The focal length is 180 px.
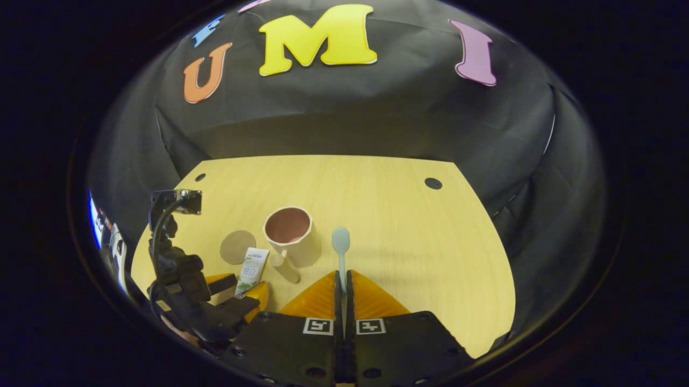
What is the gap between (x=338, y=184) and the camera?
455 millimetres

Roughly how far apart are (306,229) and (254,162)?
43.9cm

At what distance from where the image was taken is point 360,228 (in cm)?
34.7

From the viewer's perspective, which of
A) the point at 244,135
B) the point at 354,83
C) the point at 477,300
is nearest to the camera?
the point at 477,300

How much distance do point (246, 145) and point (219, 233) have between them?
40.4cm

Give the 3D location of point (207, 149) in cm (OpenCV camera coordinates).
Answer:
(-59.0, -30.3, 56.2)

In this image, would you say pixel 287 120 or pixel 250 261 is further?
pixel 287 120

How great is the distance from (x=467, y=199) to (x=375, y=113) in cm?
36.4

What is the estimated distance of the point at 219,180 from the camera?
0.502 metres

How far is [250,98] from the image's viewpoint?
0.396 metres

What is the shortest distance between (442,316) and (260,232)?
0.393m

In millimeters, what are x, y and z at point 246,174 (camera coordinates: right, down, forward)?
(-312, -132, 506)

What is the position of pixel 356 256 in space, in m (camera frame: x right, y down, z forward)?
(0.024, 0.090, 0.301)

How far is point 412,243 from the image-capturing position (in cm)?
31.2

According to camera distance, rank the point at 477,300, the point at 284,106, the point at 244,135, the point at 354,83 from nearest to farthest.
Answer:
the point at 477,300, the point at 354,83, the point at 284,106, the point at 244,135

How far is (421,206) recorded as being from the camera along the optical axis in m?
0.381

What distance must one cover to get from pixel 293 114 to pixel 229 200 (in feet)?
1.106

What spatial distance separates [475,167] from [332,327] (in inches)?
27.13

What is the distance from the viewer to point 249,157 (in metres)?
0.599

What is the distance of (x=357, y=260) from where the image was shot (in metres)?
0.294

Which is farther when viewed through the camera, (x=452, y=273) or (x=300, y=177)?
(x=300, y=177)

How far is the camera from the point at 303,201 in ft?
1.360
